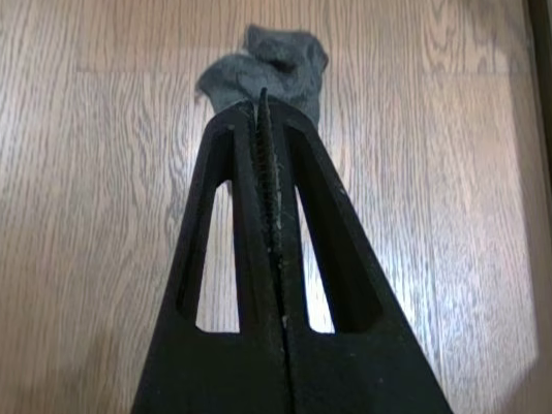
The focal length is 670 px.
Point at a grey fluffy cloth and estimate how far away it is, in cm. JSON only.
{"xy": [281, 62], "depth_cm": 68.8}
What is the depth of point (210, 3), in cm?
76.4
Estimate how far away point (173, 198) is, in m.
0.69
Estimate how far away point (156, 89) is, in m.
0.73
